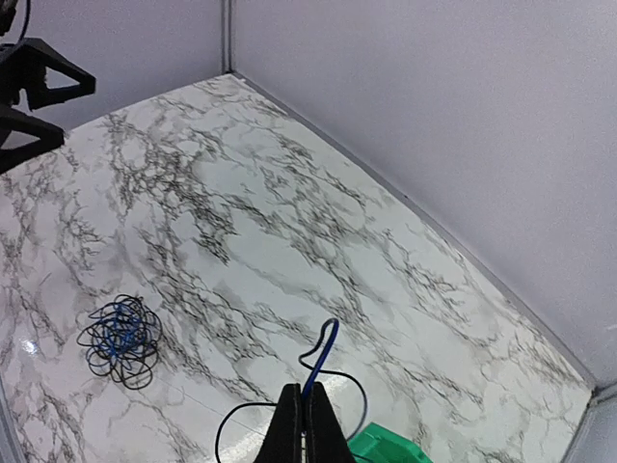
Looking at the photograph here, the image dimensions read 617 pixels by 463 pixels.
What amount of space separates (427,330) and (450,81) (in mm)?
362

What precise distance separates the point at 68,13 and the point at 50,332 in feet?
2.20

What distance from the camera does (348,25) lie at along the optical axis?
20.41 inches

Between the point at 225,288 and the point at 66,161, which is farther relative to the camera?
the point at 66,161

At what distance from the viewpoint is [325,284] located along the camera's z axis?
1.500 feet

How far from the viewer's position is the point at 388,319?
429mm

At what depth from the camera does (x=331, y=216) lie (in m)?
0.54

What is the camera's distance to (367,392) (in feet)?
1.19

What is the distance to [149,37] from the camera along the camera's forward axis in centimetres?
69.4

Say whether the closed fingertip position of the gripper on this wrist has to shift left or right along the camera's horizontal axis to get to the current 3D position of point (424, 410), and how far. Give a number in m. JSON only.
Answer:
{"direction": "right", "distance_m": 0.152}

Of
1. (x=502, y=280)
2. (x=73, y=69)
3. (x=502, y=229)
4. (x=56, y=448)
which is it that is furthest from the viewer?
(x=502, y=280)

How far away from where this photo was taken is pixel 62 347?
0.34 metres

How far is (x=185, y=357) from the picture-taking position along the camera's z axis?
36.8cm

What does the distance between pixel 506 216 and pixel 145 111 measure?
0.78 meters

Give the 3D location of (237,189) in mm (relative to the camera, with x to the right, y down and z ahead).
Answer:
(-107, -67, 560)

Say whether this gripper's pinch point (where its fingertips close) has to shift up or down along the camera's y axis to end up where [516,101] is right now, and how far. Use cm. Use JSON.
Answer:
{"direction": "up", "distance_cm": 22.2}

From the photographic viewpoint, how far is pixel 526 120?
0.36m

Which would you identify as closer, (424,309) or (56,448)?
(56,448)

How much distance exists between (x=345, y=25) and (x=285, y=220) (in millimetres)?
371

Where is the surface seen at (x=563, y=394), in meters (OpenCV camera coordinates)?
(0.406, 0.256, 0.355)

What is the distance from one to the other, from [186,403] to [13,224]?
471 mm

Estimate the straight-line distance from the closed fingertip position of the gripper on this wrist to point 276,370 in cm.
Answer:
30.4

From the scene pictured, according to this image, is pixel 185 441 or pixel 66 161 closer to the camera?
pixel 185 441

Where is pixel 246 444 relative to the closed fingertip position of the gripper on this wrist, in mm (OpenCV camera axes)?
(-61, 185, 217)

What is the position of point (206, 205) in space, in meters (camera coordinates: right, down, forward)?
(-0.153, -0.037, 0.529)

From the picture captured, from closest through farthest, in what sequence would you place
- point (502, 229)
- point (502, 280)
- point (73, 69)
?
point (73, 69) → point (502, 229) → point (502, 280)

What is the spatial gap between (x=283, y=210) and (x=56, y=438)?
18.58 inches
